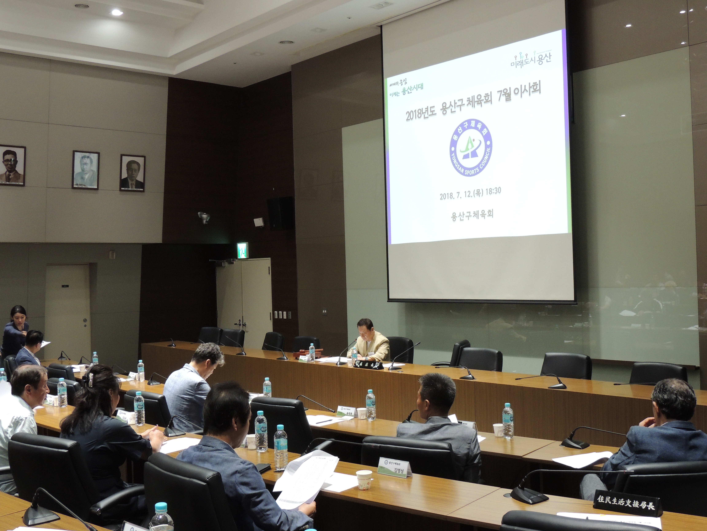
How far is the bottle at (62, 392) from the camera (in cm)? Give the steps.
Edge pixels: (61, 377), (62, 407)
True size across the view ≈ 22.1 cm
Size in the image = sqrt((62 - 61)^2 + (407 - 377)^2) = 30 px
Focal length ≈ 820 px
Depth = focal length * true size / size in the image = 820 * 22.1 / 30 = 604.1 cm
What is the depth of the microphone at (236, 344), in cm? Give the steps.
Edge pixels: (222, 339), (246, 353)
True size across the view ≈ 37.6 cm
Size in the image = sqrt((246 - 222)^2 + (353 - 339)^2) = 28 px
Depth = focal length * true size / size in the image = 820 * 37.6 / 28 = 1101.1 cm
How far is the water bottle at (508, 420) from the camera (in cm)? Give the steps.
Edge pixels: (507, 402), (508, 438)
True size across the view ≈ 21.9 cm
Size in the image = sqrt((508 - 507)^2 + (438 - 402)^2) = 36 px
Depth = focal length * true size / size in the image = 820 * 21.9 / 36 = 498.8 cm
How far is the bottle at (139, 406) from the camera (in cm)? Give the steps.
Edge pixels: (138, 391), (140, 426)
True size across the view ≈ 22.5 cm
Size in the image = sqrt((140 - 138)^2 + (426 - 391)^2) = 35 px
Depth = focal length * true size / size in the image = 820 * 22.5 / 35 = 527.1 cm
